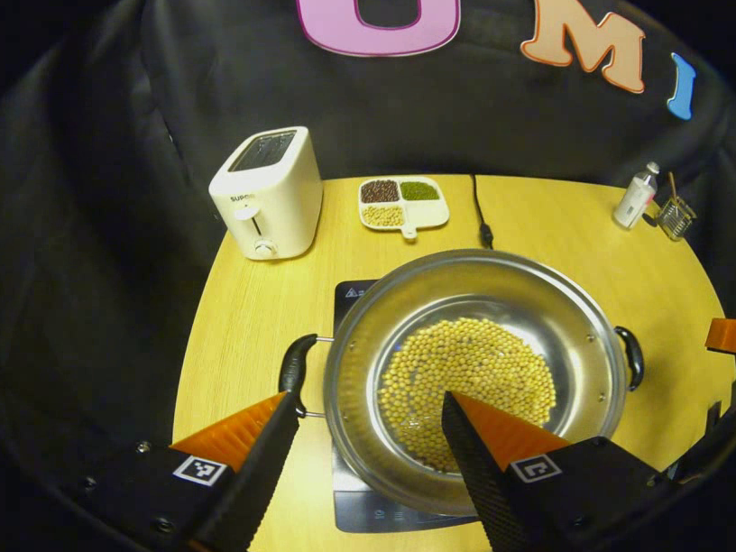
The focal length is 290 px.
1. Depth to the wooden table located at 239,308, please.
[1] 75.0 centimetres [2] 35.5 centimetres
2
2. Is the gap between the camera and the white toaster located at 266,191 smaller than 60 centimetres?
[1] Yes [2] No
1
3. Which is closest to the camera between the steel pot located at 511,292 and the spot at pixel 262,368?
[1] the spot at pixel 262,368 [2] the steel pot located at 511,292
2
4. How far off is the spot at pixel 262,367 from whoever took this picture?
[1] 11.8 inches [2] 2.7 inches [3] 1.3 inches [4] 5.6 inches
1
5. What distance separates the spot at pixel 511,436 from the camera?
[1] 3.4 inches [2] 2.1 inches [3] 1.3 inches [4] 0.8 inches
1
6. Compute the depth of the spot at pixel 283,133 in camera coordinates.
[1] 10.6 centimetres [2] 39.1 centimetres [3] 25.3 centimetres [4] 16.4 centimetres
2
